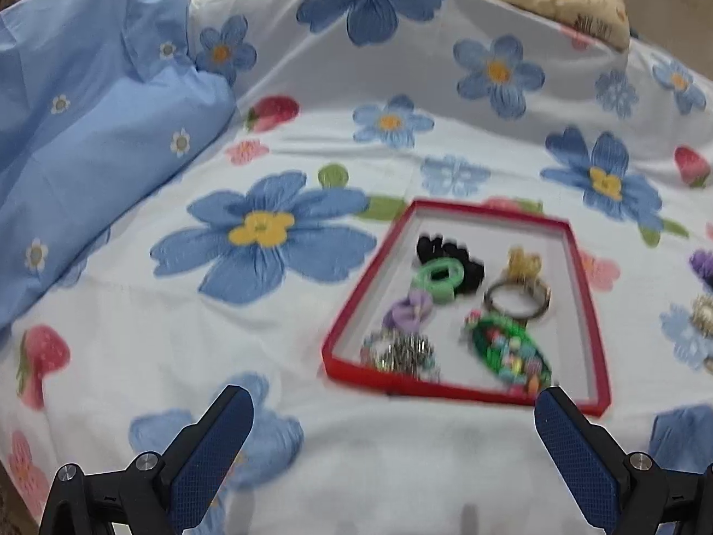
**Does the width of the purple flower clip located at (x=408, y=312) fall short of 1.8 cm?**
no

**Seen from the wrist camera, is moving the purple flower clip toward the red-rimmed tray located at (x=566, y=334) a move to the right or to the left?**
right

